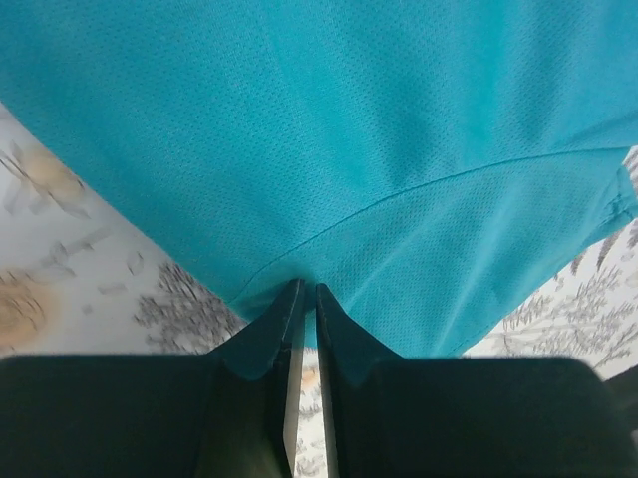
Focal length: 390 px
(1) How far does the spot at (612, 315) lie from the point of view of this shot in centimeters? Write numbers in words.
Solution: Twenty-four centimetres.
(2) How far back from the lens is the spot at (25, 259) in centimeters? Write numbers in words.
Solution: Eleven centimetres.
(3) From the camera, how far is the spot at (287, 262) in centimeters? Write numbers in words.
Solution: Fifteen centimetres.
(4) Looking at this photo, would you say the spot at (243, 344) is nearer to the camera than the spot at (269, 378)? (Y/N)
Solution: N.
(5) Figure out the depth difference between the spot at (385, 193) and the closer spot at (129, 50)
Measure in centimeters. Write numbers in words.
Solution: Five centimetres.
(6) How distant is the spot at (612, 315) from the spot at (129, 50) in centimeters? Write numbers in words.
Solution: Twenty-nine centimetres.
